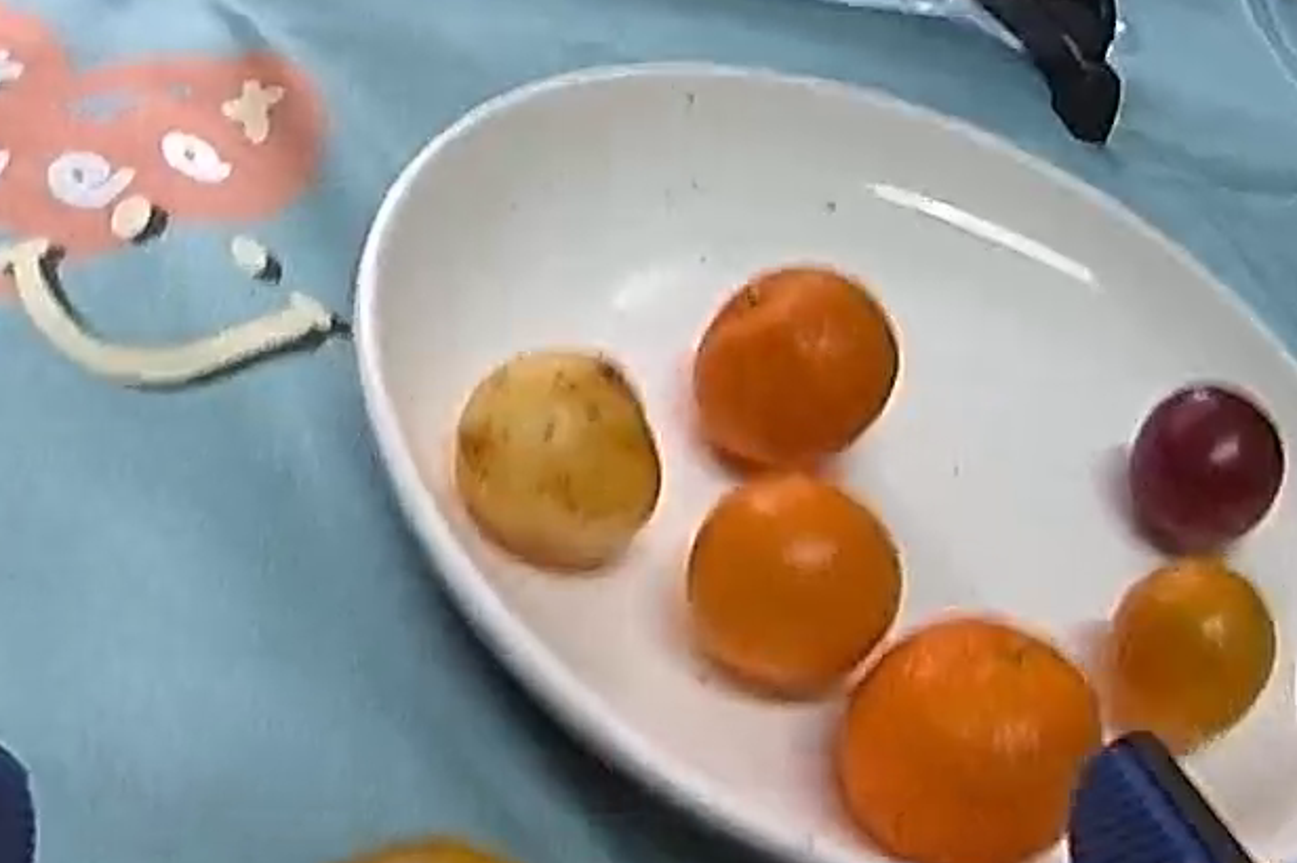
Input: Placing cropped thumbnails of the yellow pear-like fruit near x=552, y=457 and the dark red plum side by side in their original left-to-right order, which would be at the left end, the dark red plum or the yellow pear-like fruit near x=552, y=457?
Output: the yellow pear-like fruit
Input: If tape were laid horizontally from the left edge of the picture, which would it reach only using more tape, the yellow pear-like fruit near x=552, y=457 or the dark red plum?
Output: the dark red plum
Input: Sorting detections by x descending, would the white oval plate near x=971, y=173 come before or after an object sitting exactly at the image centre?
Output: before
